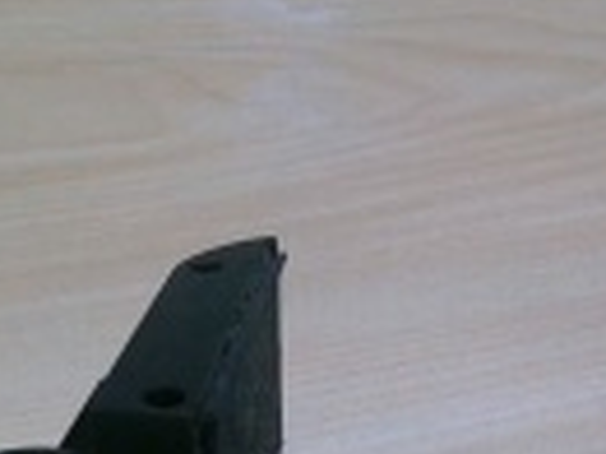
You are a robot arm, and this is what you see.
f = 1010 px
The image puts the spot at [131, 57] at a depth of 26 cm.
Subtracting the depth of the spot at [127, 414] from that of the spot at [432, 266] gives 14 cm.
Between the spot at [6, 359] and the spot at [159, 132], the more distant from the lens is the spot at [159, 132].
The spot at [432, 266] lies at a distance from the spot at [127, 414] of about 15 cm.
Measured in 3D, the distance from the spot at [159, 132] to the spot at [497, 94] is 9 cm.
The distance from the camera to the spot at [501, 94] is 27 cm.
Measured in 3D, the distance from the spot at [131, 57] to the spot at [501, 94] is 10 cm.
